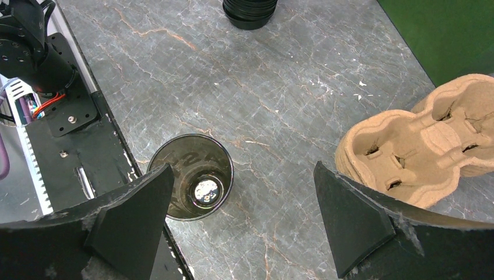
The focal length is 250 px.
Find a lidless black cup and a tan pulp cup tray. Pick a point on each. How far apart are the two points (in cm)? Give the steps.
Lidless black cup: pixel (198, 157), depth ≈ 30.6 cm
Tan pulp cup tray: pixel (407, 151), depth ≈ 29.4 cm
Offset across the image ≈ 24.8 cm
Depth offset = 30.6 - 29.4 = 1.2 cm
Distance = sqrt(offset across the image^2 + depth offset^2) = sqrt(24.8^2 + 1.2^2) = 24.8 cm
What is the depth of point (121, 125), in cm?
38.0
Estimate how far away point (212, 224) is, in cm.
32.4
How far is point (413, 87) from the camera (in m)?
0.386
